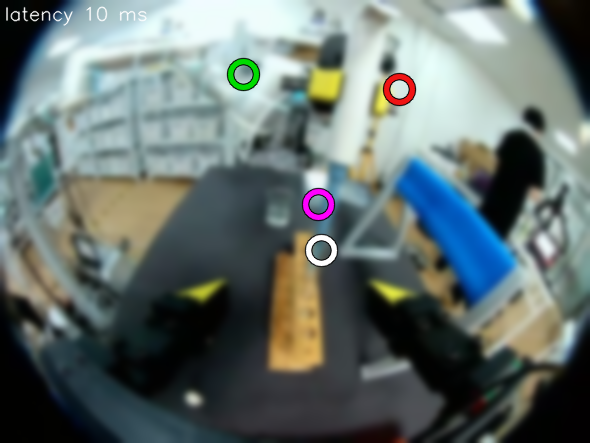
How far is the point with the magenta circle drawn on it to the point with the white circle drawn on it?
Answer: about 16.0 in
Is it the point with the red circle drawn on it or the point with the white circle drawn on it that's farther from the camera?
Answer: the point with the red circle drawn on it
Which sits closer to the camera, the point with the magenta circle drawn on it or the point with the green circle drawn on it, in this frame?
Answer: the point with the magenta circle drawn on it
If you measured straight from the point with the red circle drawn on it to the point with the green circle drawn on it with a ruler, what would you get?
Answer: about 73.1 in
